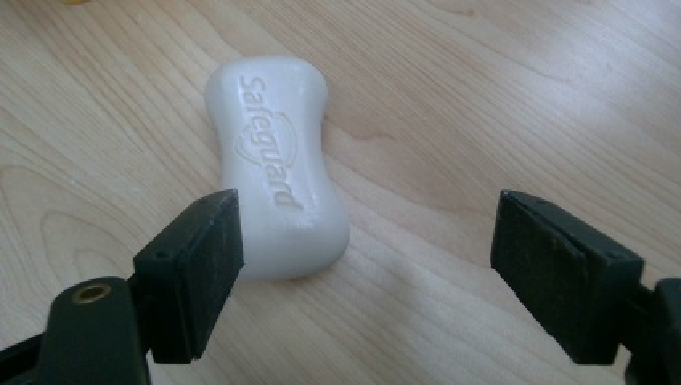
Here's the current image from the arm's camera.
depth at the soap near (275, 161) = 125 millimetres
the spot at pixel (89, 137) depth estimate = 154 millimetres
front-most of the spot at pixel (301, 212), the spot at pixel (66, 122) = The spot at pixel (301, 212)
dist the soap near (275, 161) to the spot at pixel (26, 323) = 110 millimetres
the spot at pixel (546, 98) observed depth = 181 millimetres
